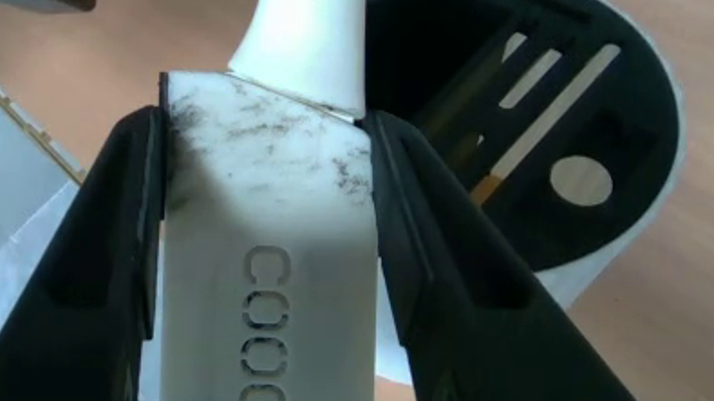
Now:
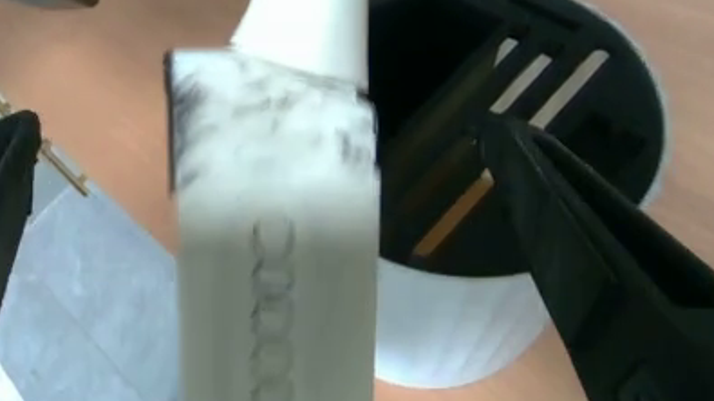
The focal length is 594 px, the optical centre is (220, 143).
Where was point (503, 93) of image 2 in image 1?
[512, 88]
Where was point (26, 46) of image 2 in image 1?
[25, 40]
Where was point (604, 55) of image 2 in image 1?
[615, 49]
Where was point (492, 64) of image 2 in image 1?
[500, 59]
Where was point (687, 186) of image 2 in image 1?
[698, 182]
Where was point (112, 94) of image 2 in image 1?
[113, 89]
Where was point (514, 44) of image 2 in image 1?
[522, 38]
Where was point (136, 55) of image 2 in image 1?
[137, 49]
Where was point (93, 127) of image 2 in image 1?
[93, 122]
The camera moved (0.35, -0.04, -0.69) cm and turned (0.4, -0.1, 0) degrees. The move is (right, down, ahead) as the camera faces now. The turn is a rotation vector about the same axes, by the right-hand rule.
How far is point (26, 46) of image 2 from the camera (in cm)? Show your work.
Match in image 1: (25, 40)
Lens distortion: small
With the camera's turn undone = (25, 40) rotated by (-0.4, 0.1, 0) degrees = (26, 44)
Shift in y = 44 - 46 = -2 px, too small to triangulate
Depth by eye ≈ 66.6 cm
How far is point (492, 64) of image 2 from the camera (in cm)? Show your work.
Match in image 1: (500, 59)
Lens distortion: small
With the camera's turn undone = (500, 59) rotated by (-0.4, 0.1, 0) degrees = (501, 63)
Shift in x = 501 - 492 = 9 px, too small to triangulate
Depth by eye ≈ 25.8 cm
